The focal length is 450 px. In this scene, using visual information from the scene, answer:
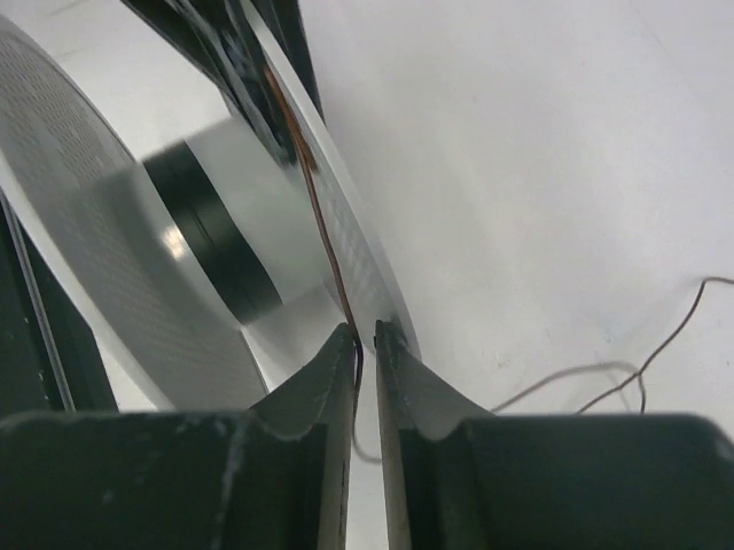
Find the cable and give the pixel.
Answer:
(323,235)

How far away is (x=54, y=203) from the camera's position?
0.369 feet

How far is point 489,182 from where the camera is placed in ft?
0.987

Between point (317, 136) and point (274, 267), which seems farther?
point (274, 267)

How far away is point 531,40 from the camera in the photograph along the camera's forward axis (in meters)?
0.321

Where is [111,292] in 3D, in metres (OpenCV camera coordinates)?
(-0.067, 0.003, 0.116)

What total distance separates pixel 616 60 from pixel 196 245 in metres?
0.320

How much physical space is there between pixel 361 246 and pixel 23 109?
101 mm

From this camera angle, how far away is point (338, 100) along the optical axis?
1.043 ft

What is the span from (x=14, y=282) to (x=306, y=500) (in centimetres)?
33.9

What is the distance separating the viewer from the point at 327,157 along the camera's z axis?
0.114 meters

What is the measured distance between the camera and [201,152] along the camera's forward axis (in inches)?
6.25

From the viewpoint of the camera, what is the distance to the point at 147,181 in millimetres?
158

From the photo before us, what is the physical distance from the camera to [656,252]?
287mm

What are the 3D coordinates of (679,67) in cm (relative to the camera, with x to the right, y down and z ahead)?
(21.9, -15.1, 31.2)

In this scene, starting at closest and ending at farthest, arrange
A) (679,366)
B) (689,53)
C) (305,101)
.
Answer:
(305,101) → (679,366) → (689,53)

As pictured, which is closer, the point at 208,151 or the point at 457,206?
the point at 208,151

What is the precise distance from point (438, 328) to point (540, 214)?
0.102 meters
